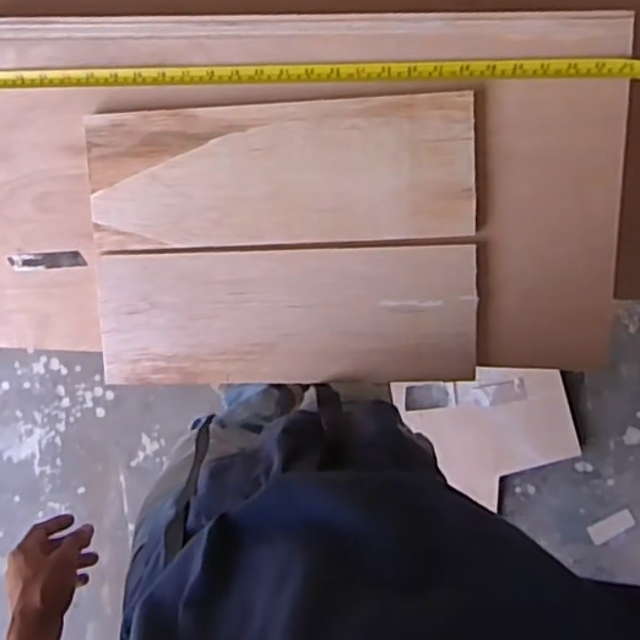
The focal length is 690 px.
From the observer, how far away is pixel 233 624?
1.365 feet

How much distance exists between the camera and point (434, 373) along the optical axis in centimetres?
70.8

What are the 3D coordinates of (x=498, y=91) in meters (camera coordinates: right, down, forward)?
(0.173, -0.223, 0.671)

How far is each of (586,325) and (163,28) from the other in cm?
52.1

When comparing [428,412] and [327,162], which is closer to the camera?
[327,162]

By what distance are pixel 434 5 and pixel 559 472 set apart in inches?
36.91

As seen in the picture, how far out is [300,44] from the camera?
2.215ft

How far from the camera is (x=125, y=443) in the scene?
1462mm

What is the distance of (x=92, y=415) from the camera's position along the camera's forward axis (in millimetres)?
1455

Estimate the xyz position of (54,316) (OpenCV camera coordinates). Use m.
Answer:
(-0.289, -0.003, 0.743)

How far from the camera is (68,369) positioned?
1446 millimetres

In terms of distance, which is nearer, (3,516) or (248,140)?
(248,140)

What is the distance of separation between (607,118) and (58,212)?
562 mm

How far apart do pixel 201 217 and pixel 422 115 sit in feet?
0.784

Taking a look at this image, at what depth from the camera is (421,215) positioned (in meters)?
0.685

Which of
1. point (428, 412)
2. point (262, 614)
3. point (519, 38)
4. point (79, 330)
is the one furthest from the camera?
point (428, 412)

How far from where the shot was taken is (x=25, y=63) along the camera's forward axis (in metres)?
0.698

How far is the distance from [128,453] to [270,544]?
1.069 metres

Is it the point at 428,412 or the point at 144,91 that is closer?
the point at 144,91

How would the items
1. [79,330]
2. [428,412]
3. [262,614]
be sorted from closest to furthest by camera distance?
[262,614]
[79,330]
[428,412]

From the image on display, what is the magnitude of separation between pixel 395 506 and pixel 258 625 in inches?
4.52

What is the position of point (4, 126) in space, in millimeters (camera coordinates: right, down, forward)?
(-333, -204, 709)

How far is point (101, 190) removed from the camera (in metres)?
0.701
